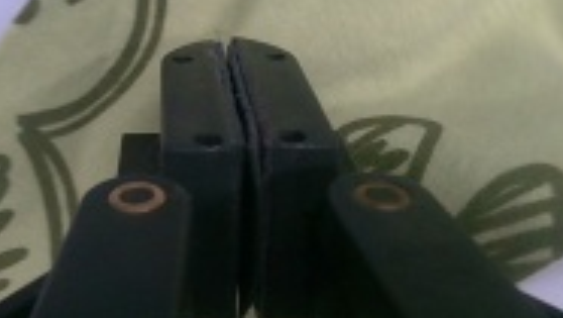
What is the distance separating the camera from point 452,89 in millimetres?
102

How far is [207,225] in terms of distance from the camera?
0.080 meters

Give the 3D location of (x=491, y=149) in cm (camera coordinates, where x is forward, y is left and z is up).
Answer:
(10.2, -3.1, 0.1)

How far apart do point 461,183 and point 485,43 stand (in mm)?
21

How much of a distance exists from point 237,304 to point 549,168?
0.051 m

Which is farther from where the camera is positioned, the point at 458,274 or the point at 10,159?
the point at 10,159

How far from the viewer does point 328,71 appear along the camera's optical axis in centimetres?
10.1

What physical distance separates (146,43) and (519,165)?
58 mm

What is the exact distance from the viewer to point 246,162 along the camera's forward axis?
0.083m

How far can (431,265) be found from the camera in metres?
0.067

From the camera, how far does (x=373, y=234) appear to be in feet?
0.232

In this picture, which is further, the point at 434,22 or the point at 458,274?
the point at 434,22

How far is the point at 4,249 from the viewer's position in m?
0.098

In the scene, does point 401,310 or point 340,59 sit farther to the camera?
point 340,59

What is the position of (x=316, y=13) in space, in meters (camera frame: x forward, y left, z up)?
(0.101, -0.005, 0.022)

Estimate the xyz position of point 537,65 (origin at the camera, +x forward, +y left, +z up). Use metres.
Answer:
(0.103, -0.037, 0.014)

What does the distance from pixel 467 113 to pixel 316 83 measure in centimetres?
2.3

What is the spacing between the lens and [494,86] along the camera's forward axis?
0.103 m

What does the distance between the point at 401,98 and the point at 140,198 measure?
4.6 cm

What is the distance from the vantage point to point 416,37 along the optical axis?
0.335 ft
